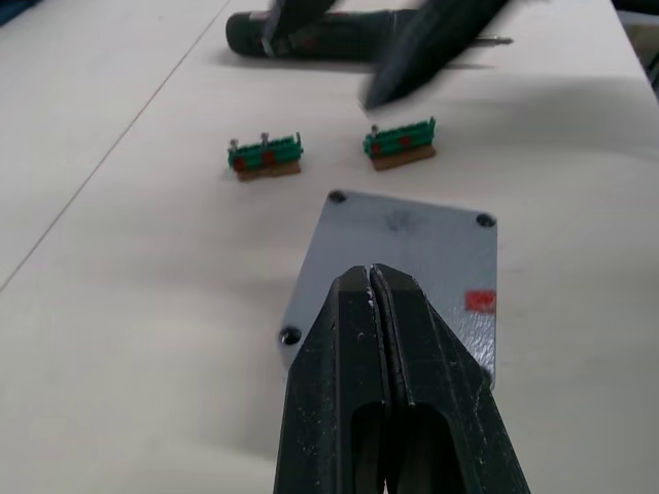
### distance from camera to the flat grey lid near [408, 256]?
About 5.7 inches from the camera.

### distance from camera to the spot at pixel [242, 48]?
About 13.1 inches from the camera.

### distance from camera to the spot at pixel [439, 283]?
About 5.4 inches from the camera.

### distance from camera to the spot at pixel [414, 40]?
About 5.0 inches from the camera.

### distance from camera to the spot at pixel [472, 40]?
About 5.0 inches from the camera.

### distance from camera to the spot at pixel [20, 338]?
About 7.7 inches from the camera.

